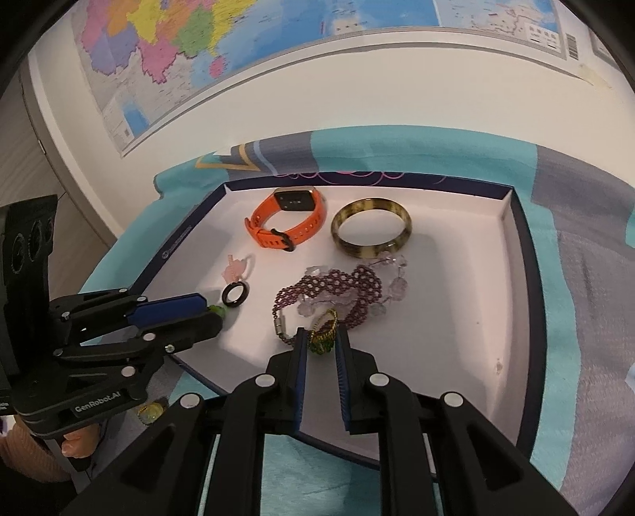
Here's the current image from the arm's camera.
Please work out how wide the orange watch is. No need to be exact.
That'd be about 7 cm.

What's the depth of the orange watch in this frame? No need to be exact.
21 cm, roughly.

